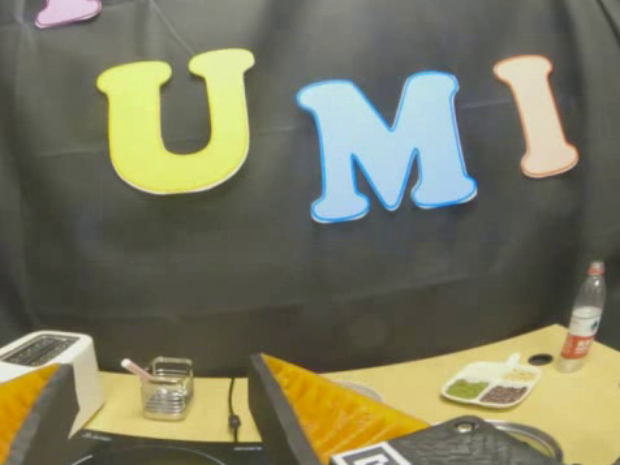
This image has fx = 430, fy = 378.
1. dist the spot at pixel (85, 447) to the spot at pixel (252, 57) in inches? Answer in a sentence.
Measured in 3D, the distance from the spot at pixel (85, 447) to the spot at pixel (252, 57) is 34.8 inches.
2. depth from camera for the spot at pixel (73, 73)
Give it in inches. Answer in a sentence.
Along the camera's viewing axis, the spot at pixel (73, 73) is 30.3 inches out.
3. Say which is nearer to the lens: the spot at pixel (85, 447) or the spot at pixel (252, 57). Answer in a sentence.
Checking the spot at pixel (85, 447) against the spot at pixel (252, 57), the one with less depth is the spot at pixel (85, 447).
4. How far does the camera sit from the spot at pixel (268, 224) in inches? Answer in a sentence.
The spot at pixel (268, 224) is at a depth of 33.9 inches.
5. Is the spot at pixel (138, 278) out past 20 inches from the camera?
yes
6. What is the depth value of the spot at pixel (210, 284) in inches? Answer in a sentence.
The estimated depth of the spot at pixel (210, 284) from the camera is 33.7 inches.
